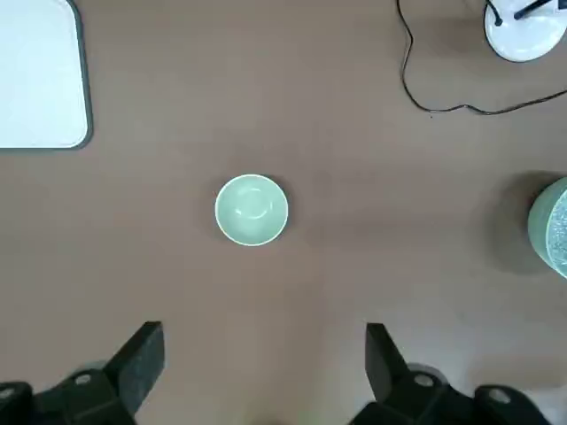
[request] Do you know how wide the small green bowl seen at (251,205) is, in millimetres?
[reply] 122 mm
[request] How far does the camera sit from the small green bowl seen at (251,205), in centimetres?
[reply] 59.9 cm
